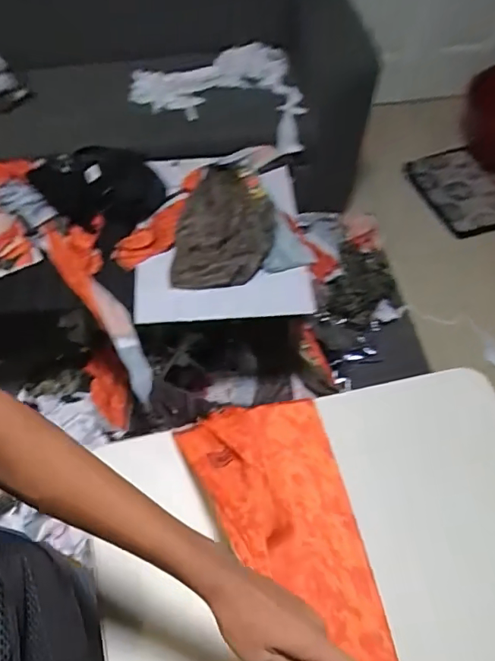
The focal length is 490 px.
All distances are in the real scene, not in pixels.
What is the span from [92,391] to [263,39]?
1424 mm

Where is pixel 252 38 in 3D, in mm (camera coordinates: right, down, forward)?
(-6, -1008, 2001)

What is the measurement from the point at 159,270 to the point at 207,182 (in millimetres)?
275

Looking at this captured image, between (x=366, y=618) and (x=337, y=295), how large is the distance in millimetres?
1265

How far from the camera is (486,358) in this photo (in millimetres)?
1727

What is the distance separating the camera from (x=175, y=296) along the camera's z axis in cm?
125.3

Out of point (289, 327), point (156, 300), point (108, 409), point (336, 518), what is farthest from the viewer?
point (289, 327)

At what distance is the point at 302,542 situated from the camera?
0.585 metres

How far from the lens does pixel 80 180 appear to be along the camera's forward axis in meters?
1.407

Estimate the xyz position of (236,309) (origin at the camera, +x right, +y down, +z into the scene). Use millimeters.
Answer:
(-34, -39, 1226)

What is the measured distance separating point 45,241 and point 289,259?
0.634 m

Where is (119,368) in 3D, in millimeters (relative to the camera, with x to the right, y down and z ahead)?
(-390, 123, 1453)

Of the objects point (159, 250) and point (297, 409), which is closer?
point (297, 409)

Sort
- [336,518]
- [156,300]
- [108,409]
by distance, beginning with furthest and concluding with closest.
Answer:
[108,409] → [156,300] → [336,518]

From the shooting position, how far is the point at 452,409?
720 millimetres

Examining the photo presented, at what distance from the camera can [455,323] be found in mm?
1857

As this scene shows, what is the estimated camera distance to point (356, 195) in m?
2.252

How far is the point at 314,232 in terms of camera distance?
193.5cm

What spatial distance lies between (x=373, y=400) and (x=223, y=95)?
1.582 m

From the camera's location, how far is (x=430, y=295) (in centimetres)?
194.2

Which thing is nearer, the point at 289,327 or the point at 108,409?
the point at 108,409

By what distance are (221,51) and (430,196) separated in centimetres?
100.1

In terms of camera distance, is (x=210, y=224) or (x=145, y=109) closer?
(x=210, y=224)
